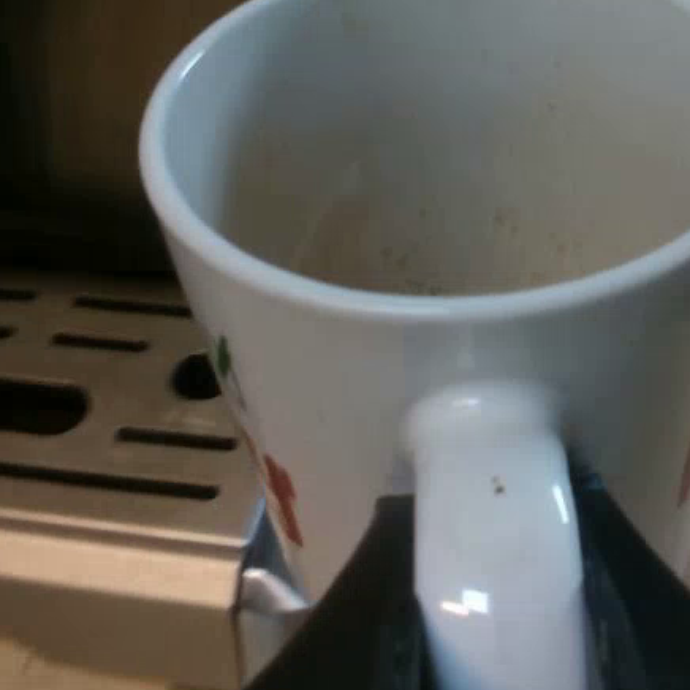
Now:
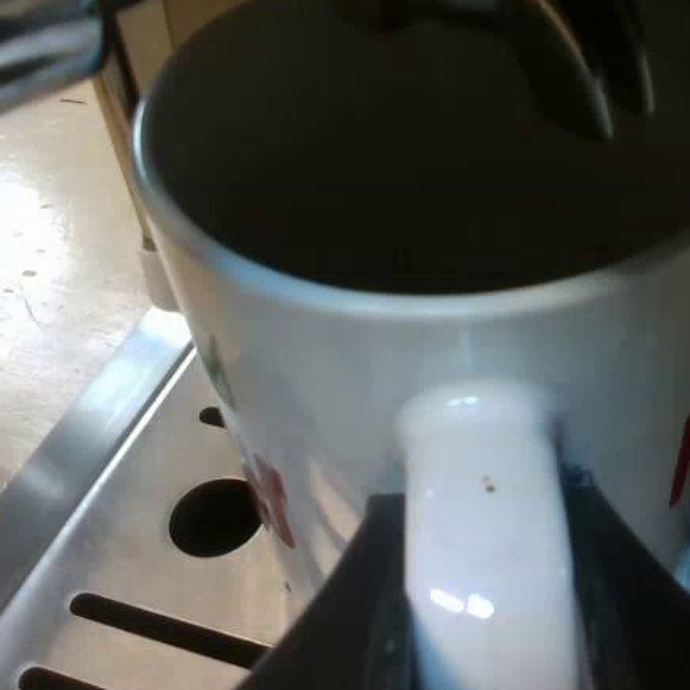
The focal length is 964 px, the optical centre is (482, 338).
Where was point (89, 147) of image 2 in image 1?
out of view
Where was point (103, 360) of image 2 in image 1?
out of view
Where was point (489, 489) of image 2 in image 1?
moved
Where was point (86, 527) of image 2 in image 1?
out of view
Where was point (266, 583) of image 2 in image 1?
out of view
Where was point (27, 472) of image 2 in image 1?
out of view
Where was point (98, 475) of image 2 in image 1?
out of view
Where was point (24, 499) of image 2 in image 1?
out of view
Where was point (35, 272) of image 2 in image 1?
out of view
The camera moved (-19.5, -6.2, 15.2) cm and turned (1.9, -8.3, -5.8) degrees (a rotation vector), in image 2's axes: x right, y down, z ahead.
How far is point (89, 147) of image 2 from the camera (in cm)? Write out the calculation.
Match in image 1: out of view, so can't triangulate
Estimated depth ≈ 39.2 cm
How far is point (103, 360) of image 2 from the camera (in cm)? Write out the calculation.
Match in image 1: out of view, so can't triangulate
Estimated depth ≈ 29.9 cm
